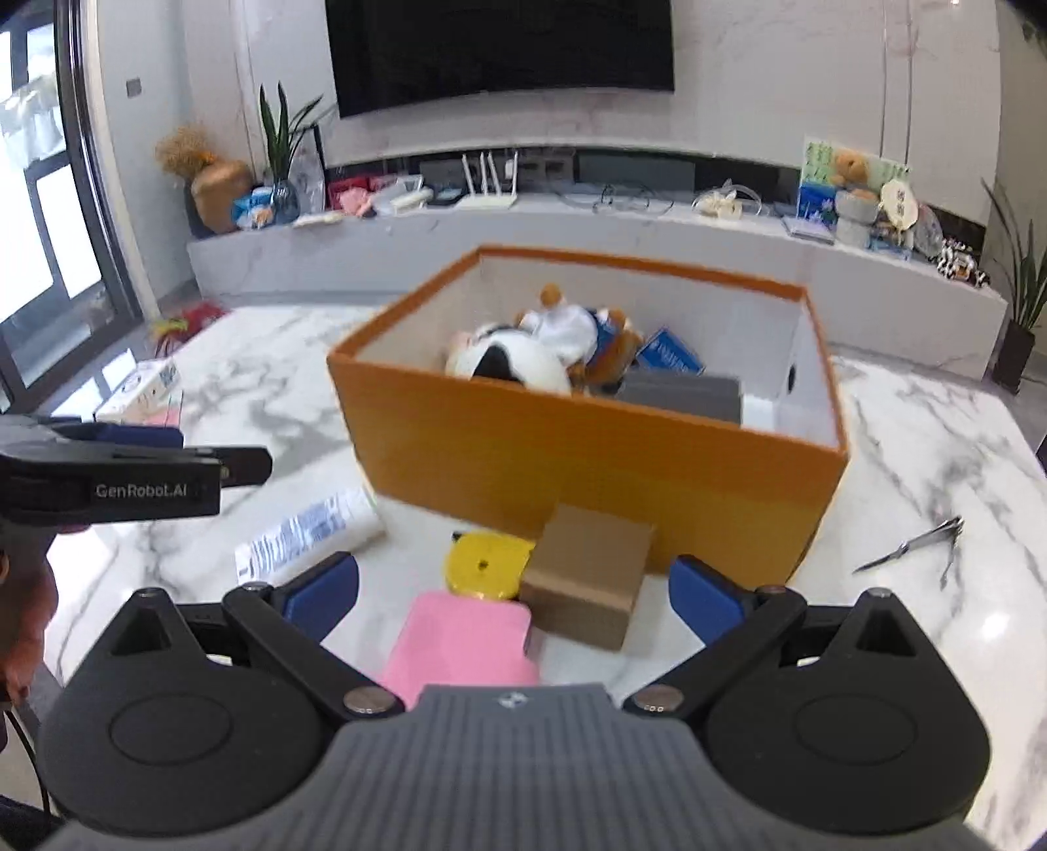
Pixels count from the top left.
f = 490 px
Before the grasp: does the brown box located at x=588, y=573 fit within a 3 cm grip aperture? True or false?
False
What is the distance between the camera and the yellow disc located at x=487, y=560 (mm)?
I'd say 275 mm.
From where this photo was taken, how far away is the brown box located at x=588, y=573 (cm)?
23.4 cm from the camera.
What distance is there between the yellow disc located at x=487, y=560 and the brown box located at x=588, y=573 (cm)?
Just about 6.6 cm.
